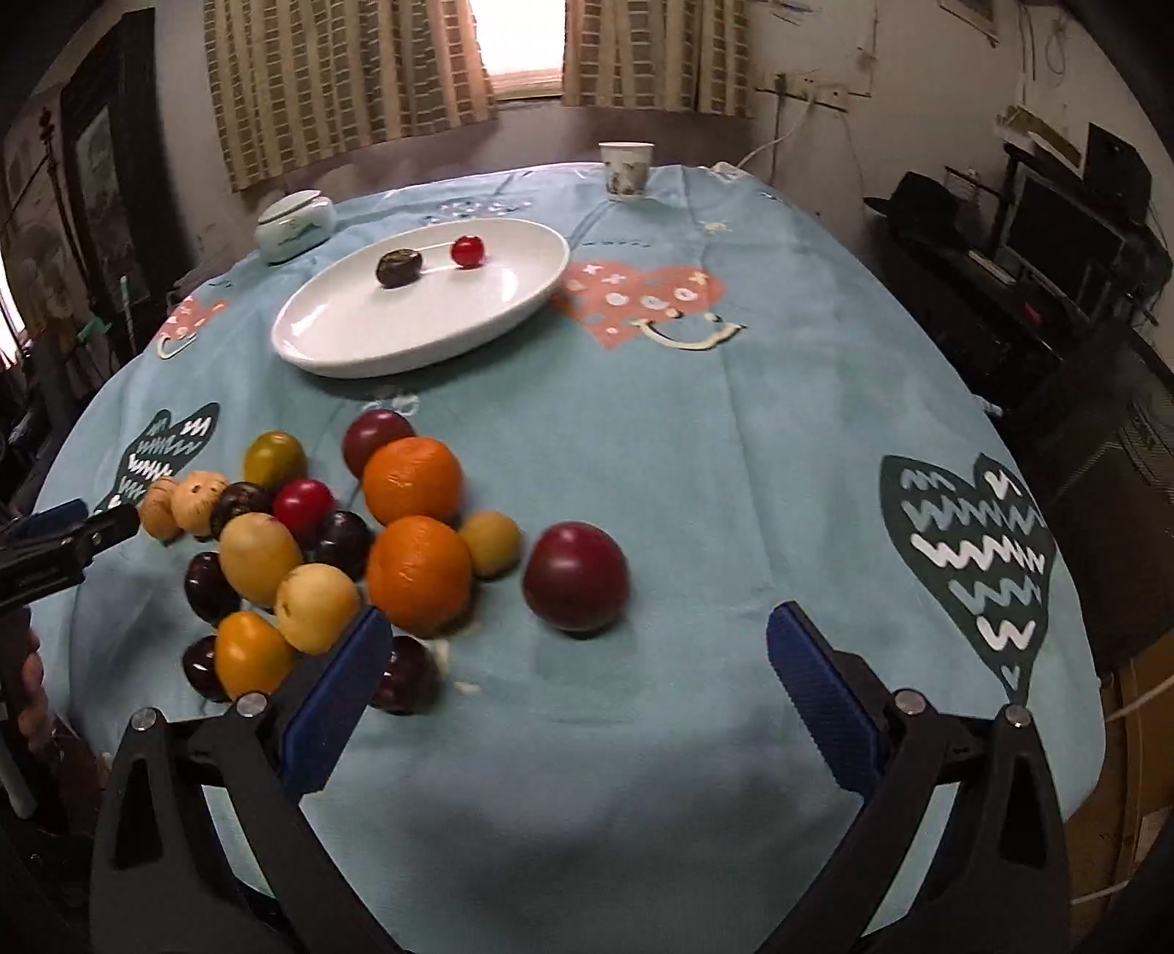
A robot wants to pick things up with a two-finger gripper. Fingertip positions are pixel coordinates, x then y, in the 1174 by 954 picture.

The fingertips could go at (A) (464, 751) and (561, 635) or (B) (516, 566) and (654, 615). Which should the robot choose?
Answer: B

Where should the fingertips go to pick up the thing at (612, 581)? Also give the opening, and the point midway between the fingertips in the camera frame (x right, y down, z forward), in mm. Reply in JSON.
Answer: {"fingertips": [[500, 607], [655, 575]], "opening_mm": 61, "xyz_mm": [-1, 43, 170]}

